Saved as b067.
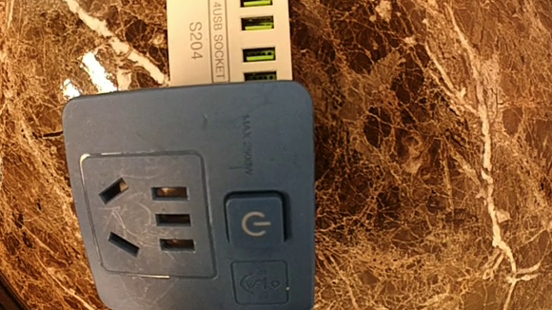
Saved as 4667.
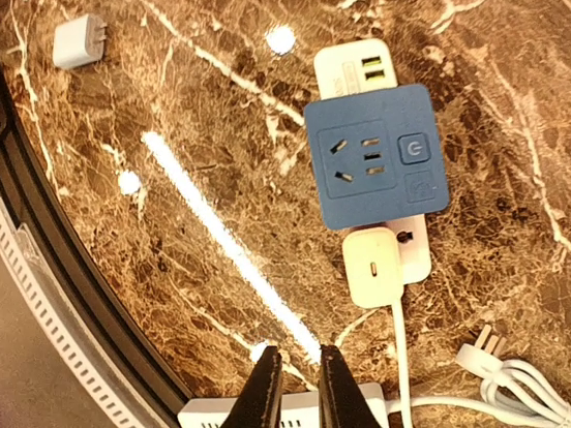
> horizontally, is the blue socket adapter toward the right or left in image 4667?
right
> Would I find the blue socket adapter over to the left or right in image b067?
left
